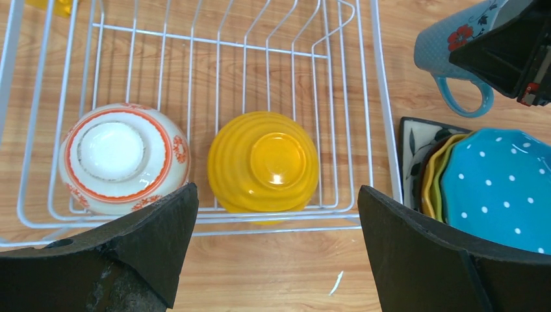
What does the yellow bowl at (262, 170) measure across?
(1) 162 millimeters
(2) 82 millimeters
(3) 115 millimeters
3
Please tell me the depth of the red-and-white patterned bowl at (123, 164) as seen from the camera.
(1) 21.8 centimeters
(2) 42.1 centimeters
1
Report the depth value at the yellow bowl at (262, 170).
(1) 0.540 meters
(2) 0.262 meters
2
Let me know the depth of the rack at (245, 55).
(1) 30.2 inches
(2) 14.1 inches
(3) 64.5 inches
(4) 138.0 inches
2
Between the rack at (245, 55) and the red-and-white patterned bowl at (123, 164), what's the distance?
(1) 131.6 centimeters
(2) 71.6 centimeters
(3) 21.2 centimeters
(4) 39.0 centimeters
3
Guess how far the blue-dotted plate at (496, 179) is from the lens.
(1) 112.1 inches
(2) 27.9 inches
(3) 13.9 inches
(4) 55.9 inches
3
